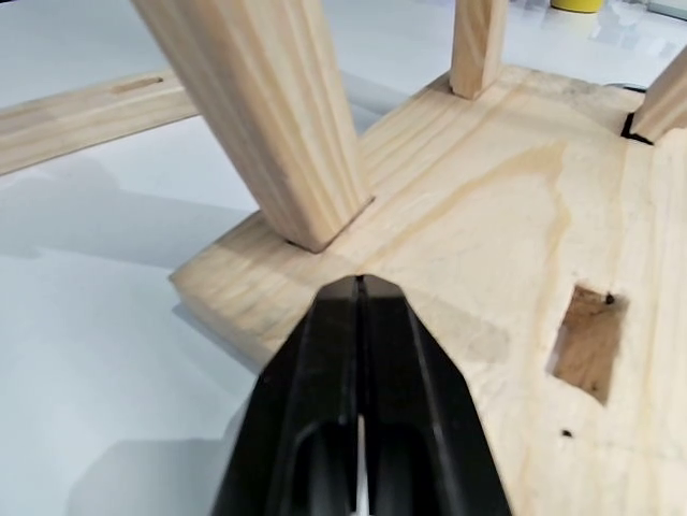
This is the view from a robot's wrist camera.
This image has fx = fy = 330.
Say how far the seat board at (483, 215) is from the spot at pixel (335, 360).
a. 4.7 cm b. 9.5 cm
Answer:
b. 9.5 cm
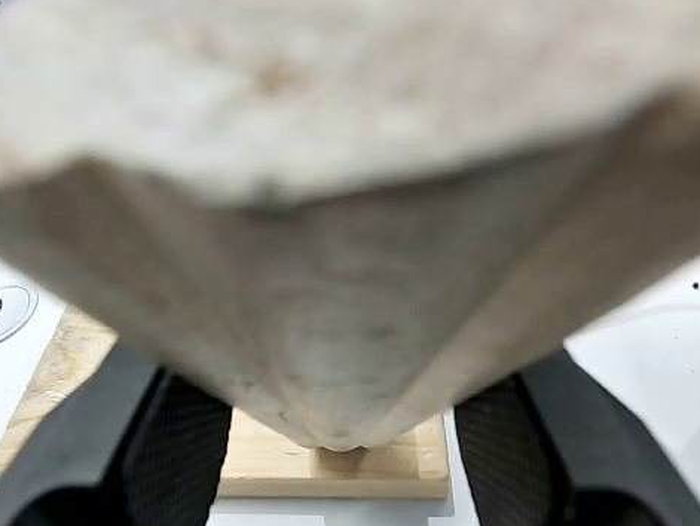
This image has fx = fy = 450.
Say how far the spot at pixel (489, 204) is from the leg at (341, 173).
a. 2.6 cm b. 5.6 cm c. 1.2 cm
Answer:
c. 1.2 cm
